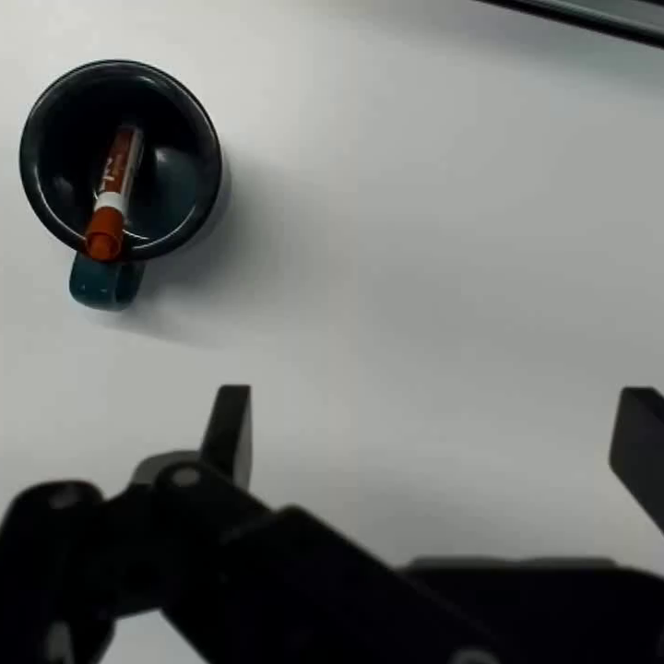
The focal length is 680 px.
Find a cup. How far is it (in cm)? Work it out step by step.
Pixel: (112, 93)
Edges: (77, 68), (163, 254)
Span in pixels = sqrt((163 - 77)^2 + (254 - 68)^2) = 205 px
Physical span ≈ 10.3 cm
Distance from the camera = focal length * physical span / span in pixels = 680 * 10.3 / 205 = 34.2 cm
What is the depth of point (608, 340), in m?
0.452
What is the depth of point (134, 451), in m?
0.457
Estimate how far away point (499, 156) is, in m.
0.440
